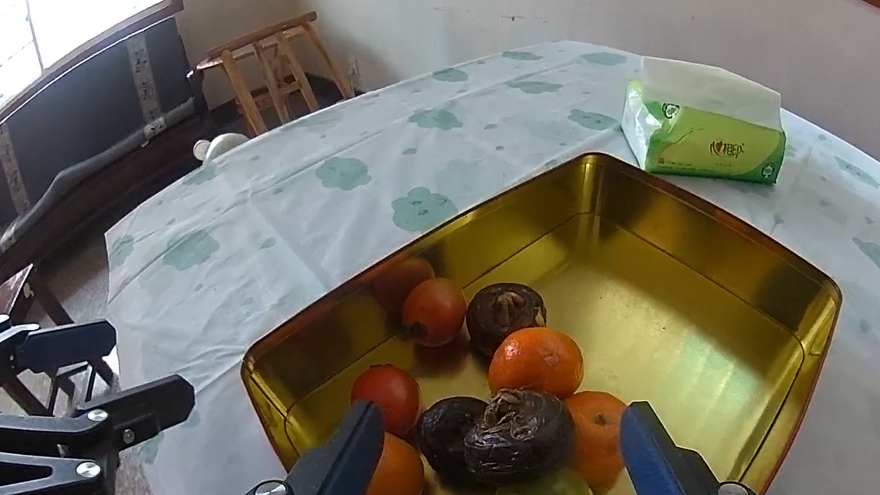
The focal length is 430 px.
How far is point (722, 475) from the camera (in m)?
0.161
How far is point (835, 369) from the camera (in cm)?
19.3
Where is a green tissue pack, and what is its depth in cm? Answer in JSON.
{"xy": [689, 119], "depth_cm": 29.8}
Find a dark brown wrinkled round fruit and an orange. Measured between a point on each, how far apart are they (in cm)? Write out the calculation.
Dark brown wrinkled round fruit: pixel (523, 433), depth: about 13.0 cm
Orange: pixel (541, 358), depth: about 16.5 cm
Gap in the image plane: about 2.1 cm
Depth gap = 16.5 - 13.0 = 3.5 cm
Total distance = sqrt(gap in the image plane^2 + depth gap^2) = sqrt(2.1^2 + 3.5^2) = 4.1 cm
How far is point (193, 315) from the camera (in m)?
0.237
